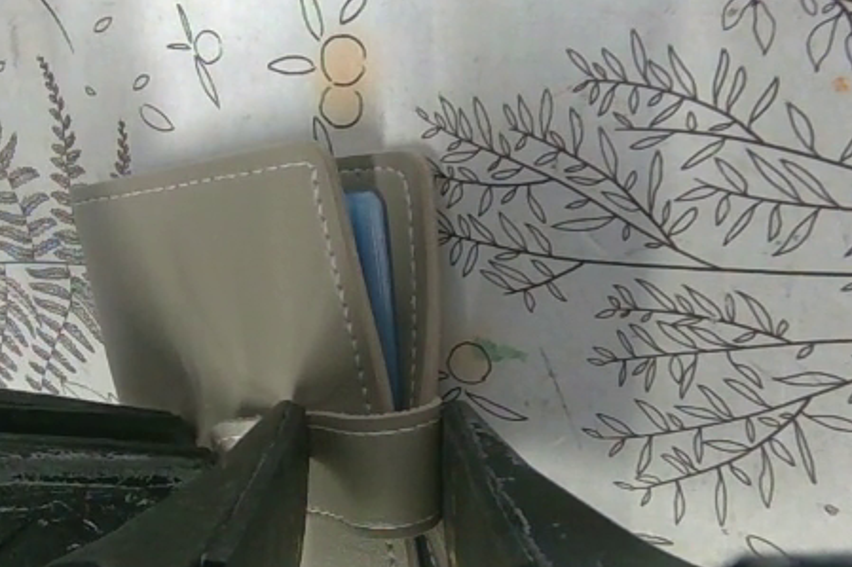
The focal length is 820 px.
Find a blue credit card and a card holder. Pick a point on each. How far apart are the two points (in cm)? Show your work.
Blue credit card: pixel (369, 215), depth ≈ 13.7 cm
Card holder: pixel (219, 239), depth ≈ 14.6 cm
Offset in the image plane ≈ 2.7 cm
Depth offset = 14.6 − 13.7 = 0.9 cm
Total distance = √(offset in the image plane² + depth offset²) = √(2.7² + 0.9²) = 2.8 cm
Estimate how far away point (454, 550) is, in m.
0.124
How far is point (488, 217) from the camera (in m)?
0.140
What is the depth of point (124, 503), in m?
0.137
